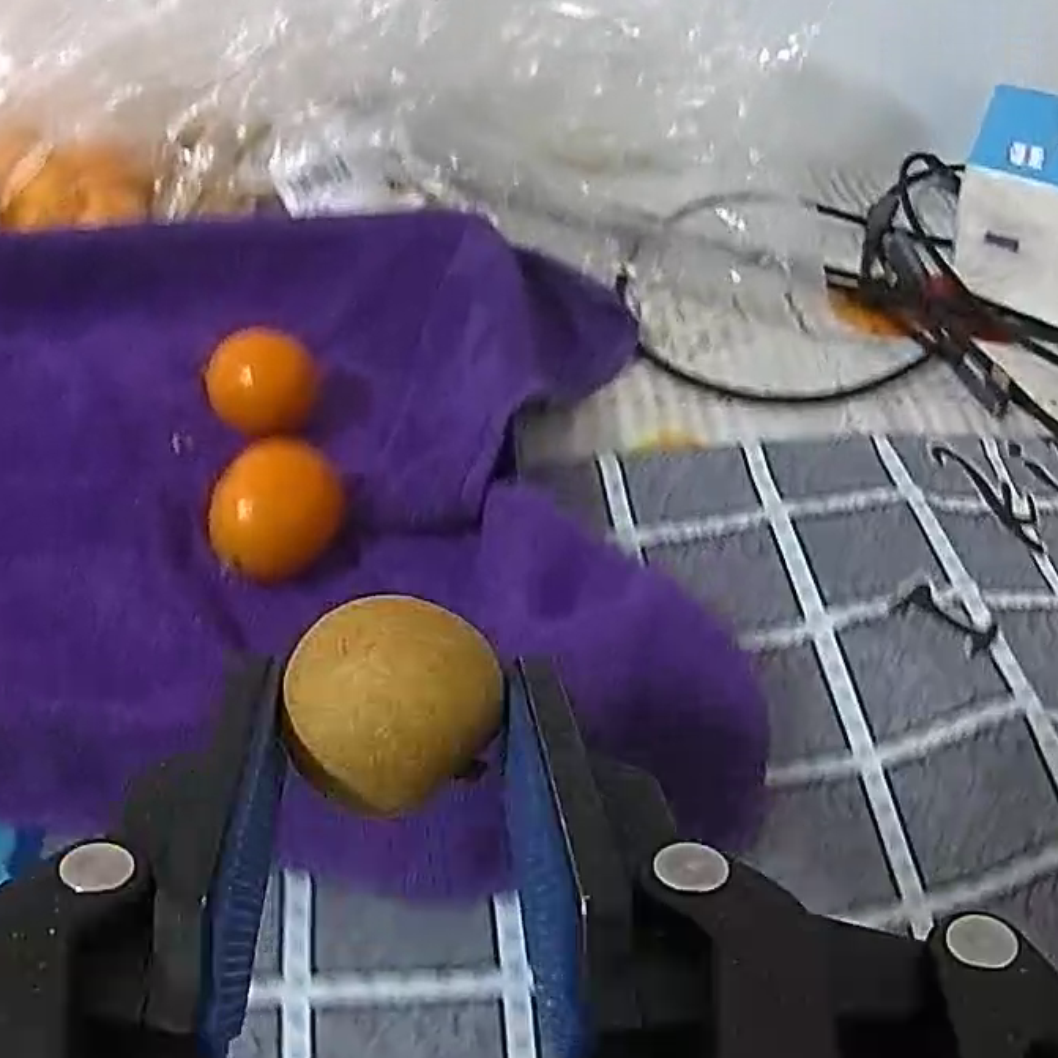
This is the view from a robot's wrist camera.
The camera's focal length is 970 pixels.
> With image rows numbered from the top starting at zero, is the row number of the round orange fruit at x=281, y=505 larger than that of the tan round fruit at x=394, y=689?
No
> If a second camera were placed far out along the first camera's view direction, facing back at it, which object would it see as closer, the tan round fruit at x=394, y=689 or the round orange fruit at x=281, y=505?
The round orange fruit
